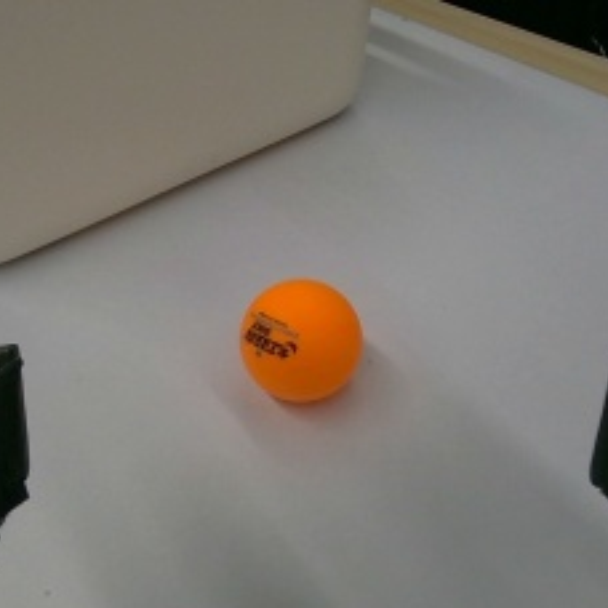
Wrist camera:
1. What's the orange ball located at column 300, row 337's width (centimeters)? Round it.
~4 cm.
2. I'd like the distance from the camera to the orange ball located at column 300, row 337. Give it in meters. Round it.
~0.17 m.
